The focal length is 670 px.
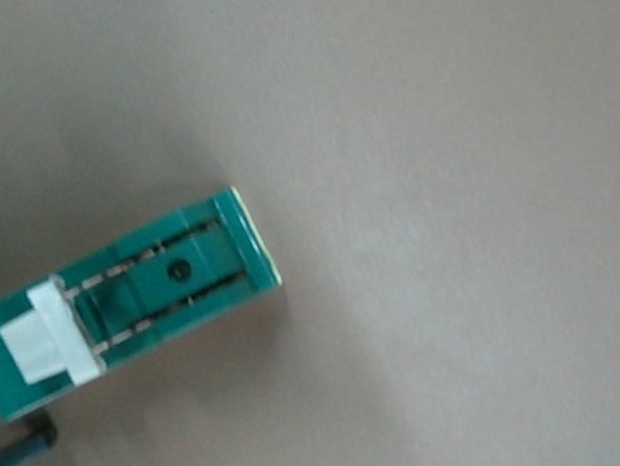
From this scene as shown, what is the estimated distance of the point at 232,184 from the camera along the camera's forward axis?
0.291 meters

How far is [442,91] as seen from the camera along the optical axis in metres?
0.295

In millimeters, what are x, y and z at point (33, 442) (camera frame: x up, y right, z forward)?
(-85, -112, 271)

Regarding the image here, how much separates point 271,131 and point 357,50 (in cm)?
5.2

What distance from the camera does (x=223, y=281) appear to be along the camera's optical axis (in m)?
0.249

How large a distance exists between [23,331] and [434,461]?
0.180m

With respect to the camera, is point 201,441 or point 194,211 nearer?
point 194,211

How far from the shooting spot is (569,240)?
11.67 inches

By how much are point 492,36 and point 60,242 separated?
0.685 feet

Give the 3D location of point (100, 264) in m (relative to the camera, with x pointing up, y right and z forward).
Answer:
(-0.012, -0.079, 0.258)

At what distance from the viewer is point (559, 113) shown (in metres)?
0.297

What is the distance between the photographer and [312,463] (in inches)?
11.45

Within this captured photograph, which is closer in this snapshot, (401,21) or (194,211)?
(194,211)

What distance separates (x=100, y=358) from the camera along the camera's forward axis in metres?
0.253

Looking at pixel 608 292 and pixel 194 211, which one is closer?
pixel 194 211

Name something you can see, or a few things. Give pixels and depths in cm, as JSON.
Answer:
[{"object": "white lever", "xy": [38, 338], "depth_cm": 24.1}]

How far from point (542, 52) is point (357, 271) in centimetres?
13.0

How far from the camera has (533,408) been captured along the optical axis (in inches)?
11.61
